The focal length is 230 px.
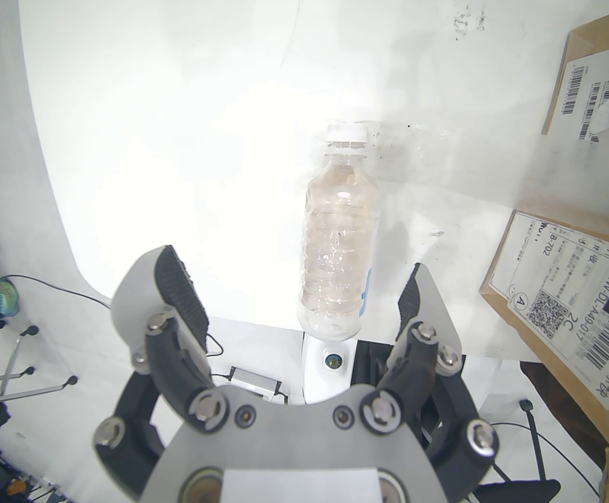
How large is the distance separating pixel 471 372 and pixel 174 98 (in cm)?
89.2

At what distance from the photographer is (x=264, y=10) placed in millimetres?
165

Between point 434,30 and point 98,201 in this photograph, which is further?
point 98,201

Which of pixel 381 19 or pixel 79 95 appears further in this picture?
pixel 79 95

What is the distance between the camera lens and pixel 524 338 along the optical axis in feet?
0.596

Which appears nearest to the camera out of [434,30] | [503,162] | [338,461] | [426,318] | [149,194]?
[338,461]

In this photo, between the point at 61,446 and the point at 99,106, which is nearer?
the point at 99,106

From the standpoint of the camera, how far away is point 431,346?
8.1cm

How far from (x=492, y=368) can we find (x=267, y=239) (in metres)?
0.788

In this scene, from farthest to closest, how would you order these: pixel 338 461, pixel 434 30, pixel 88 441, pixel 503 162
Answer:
pixel 88 441 → pixel 503 162 → pixel 434 30 → pixel 338 461

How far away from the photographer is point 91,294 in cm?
119.1

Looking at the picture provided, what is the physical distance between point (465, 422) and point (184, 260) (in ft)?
0.929

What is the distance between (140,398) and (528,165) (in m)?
0.302

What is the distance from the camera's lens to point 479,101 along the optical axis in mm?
177

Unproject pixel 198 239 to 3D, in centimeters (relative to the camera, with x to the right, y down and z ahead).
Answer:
(-12.0, -1.3, 25.5)

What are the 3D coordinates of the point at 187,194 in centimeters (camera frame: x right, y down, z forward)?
(-12.2, -5.9, 23.4)

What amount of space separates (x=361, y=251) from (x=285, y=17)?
0.189m

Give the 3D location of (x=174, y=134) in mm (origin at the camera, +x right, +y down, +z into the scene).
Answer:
(-123, -110, 209)

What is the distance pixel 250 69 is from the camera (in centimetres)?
18.3

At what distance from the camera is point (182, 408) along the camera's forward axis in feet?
0.201

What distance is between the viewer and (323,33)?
0.169 m

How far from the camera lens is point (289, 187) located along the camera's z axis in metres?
0.221

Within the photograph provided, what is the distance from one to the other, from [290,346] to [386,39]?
1209mm
